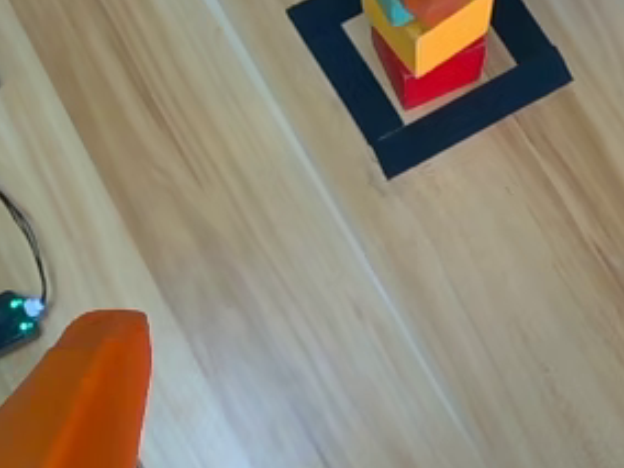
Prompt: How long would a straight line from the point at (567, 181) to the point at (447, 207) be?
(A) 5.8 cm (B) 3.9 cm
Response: (A)

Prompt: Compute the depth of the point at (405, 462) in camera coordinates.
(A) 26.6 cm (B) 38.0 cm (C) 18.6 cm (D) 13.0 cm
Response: (B)

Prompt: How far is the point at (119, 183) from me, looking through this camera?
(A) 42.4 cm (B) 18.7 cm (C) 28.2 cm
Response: (A)

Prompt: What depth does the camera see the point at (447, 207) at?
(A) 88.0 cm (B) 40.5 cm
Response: (B)

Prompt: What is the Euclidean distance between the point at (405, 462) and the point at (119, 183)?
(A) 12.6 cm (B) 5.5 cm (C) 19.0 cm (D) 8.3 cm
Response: (C)

